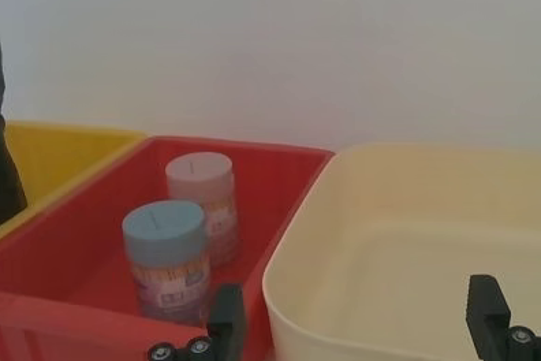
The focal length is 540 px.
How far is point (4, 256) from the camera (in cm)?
33.5
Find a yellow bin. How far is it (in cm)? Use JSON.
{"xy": [55, 156], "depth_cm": 52.8}
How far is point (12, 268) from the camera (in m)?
0.341
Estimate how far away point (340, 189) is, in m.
0.446
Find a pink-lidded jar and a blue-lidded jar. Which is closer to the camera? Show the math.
Pink-lidded jar: pixel (198, 177), depth: about 39.3 cm
Blue-lidded jar: pixel (164, 231), depth: about 32.1 cm
Compare the depths: 32.1 < 39.3
Closer: blue-lidded jar
